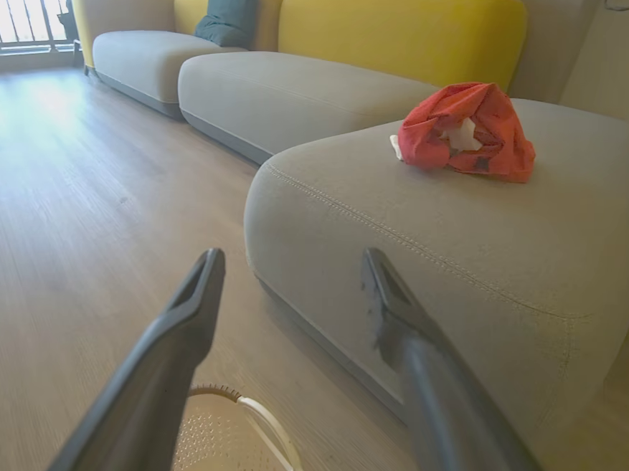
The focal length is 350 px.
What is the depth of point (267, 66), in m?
1.309
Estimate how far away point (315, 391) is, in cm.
61.9
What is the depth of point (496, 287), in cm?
36.6
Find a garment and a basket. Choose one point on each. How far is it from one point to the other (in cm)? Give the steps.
Garment: pixel (475, 100), depth ≈ 47.8 cm
Basket: pixel (236, 448), depth ≈ 47.2 cm
Difference in the image plane ≈ 57.5 cm
Depth difference = 47.8 - 47.2 = 0.6 cm
Straight-line distance = √(difference in the image plane² + depth difference²) = √(57.5² + 0.6²) = 57.5 cm
